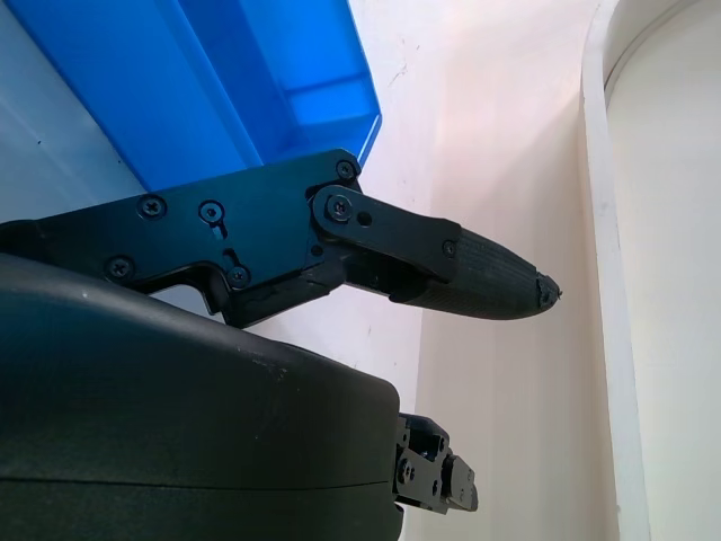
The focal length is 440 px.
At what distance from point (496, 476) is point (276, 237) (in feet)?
1.426

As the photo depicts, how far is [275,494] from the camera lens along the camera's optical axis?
66 millimetres

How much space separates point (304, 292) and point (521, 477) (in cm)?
42.4

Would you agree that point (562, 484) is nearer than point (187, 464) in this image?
No

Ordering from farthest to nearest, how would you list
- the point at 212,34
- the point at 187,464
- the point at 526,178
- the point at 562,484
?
the point at 526,178 > the point at 562,484 > the point at 212,34 > the point at 187,464

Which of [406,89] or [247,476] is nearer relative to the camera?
[247,476]

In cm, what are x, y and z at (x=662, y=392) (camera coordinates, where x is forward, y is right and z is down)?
(46.2, 30.9, 12.8)

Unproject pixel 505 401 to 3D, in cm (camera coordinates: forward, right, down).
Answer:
(46.0, 14.1, 13.6)

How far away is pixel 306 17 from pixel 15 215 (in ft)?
0.645

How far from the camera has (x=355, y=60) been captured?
279mm

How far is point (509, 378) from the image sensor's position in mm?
468

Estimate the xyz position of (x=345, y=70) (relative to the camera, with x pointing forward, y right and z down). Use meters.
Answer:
(0.284, -0.016, -0.129)

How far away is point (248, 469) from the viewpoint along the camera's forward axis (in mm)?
63

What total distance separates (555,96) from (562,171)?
0.436 feet

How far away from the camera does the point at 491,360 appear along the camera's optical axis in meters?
0.484

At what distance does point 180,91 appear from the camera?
17.2 cm

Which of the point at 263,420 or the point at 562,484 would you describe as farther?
the point at 562,484

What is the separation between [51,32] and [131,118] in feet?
0.128

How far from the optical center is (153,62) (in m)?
0.166

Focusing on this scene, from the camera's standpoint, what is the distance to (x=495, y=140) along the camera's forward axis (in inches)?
24.45

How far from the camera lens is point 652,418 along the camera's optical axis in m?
0.457

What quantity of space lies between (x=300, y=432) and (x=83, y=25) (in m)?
0.179

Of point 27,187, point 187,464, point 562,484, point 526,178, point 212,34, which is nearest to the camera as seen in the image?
point 187,464
